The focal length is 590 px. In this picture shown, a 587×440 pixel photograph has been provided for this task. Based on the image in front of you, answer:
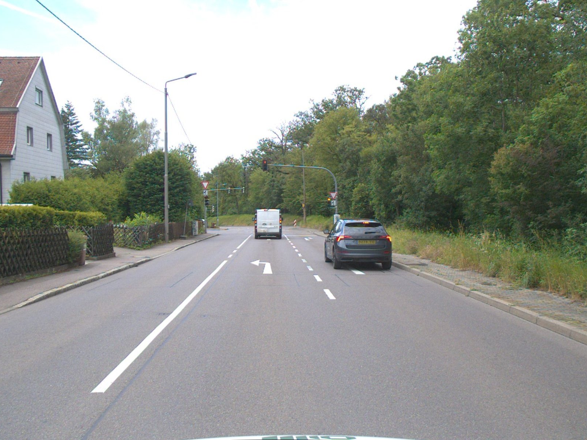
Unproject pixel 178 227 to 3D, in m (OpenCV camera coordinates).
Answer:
(-7.46, 0.48, 38.40)

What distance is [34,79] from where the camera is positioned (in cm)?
4025

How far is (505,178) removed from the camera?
919 inches

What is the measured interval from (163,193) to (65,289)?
2516 centimetres

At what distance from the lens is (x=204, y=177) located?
54.8 metres

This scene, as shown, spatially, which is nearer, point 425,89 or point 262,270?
point 262,270

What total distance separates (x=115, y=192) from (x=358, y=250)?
2558 cm

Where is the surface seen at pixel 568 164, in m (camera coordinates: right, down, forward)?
(10.42, -2.02, 22.72)

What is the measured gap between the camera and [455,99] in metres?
27.9

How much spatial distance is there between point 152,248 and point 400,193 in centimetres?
2761

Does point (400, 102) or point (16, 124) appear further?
point (400, 102)

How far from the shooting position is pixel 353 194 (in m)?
60.1

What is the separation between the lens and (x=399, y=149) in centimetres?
4339

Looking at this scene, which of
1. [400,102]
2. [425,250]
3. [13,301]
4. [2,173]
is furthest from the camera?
[400,102]

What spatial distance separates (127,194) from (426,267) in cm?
2572

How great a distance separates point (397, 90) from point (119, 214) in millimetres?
25153

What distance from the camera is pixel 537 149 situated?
2238cm

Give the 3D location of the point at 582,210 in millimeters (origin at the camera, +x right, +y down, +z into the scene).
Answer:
(10904, -345, 22654)

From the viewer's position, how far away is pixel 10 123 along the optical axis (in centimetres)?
3719

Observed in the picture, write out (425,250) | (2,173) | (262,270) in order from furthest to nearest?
(2,173), (425,250), (262,270)

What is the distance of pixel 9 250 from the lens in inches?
543

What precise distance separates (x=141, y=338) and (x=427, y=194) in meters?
34.5

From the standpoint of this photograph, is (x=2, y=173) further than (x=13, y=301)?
Yes
